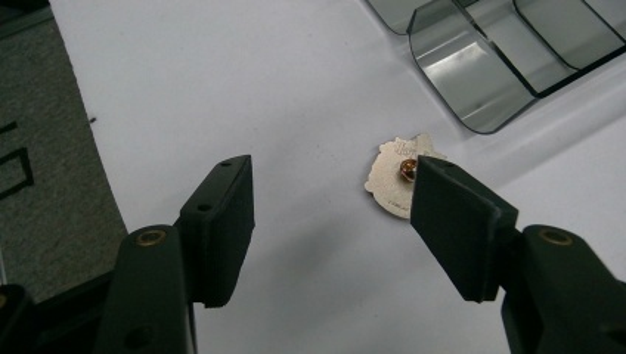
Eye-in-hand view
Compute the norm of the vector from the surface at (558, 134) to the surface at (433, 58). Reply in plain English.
Straight-line distance, the surface at (558, 134) to the surface at (433, 58): 6.7 centimeters.
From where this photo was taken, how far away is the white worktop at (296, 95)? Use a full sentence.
Judging by eye, the white worktop at (296, 95) is 15.7 centimeters from the camera.
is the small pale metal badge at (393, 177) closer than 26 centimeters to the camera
Yes
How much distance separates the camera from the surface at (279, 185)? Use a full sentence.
The surface at (279, 185) sits 14.5 centimeters from the camera.
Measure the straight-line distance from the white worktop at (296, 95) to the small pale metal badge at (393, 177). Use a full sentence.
The distance from the white worktop at (296, 95) to the small pale metal badge at (393, 177) is 6.2 centimeters.
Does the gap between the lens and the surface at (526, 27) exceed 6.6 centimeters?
Yes
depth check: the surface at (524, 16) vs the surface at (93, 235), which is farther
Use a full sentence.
Of the pair the surface at (524, 16) and the surface at (93, 235), the one farther out is the surface at (93, 235).
